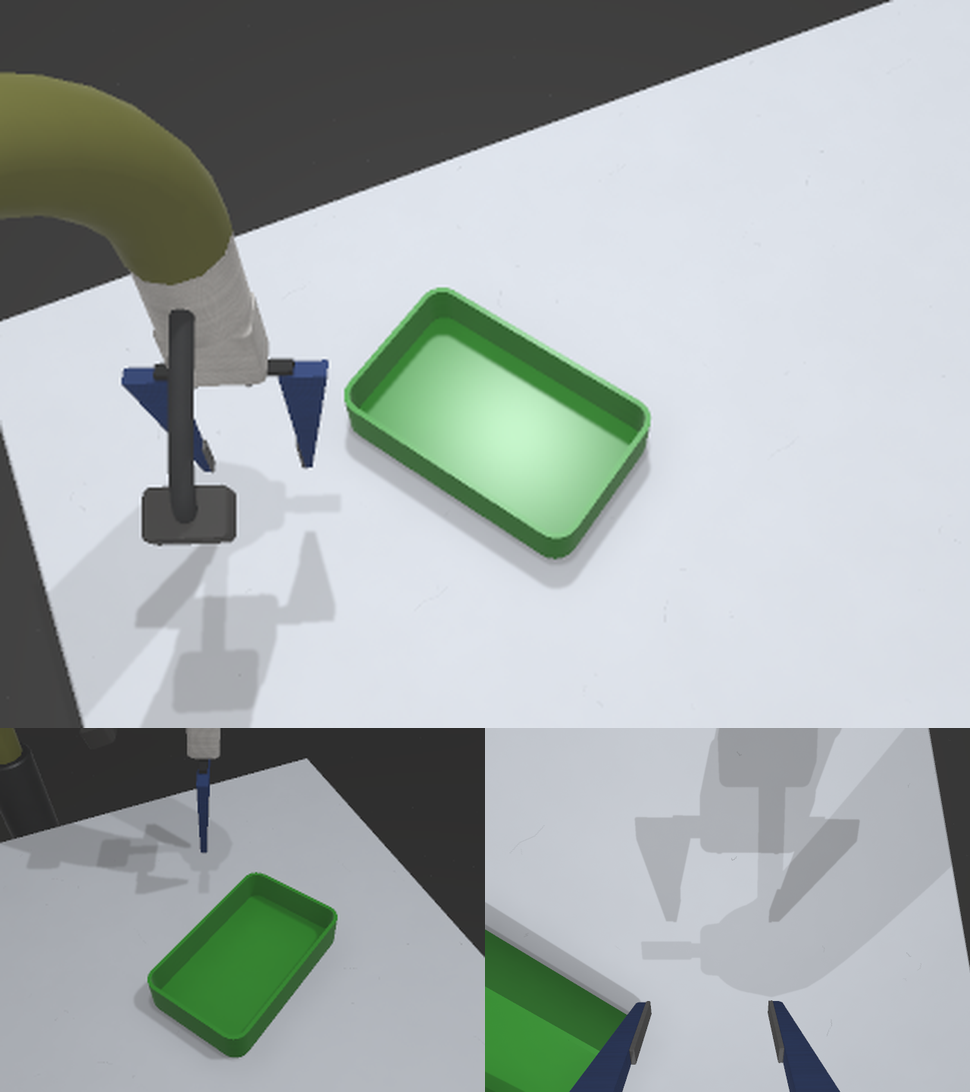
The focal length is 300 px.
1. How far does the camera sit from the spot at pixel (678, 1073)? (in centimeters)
24.9 cm.
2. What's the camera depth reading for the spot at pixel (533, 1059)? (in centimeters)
23.9 cm.
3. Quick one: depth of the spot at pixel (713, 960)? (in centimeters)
22.0 cm.
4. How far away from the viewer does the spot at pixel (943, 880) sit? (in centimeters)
20.5 cm.
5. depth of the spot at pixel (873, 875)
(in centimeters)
20.3 cm.
